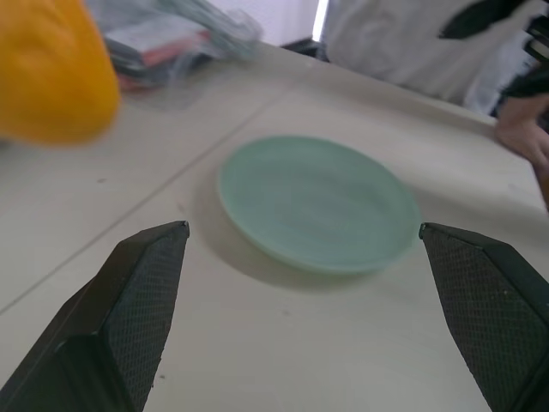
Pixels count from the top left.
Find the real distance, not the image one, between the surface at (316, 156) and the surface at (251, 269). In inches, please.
About 7.2in.
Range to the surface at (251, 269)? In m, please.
Approximately 0.264m.
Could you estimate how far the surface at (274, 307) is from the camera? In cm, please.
24.3cm or so.
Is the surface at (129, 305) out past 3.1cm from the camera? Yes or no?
Yes
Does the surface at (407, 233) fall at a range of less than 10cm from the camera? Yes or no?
No
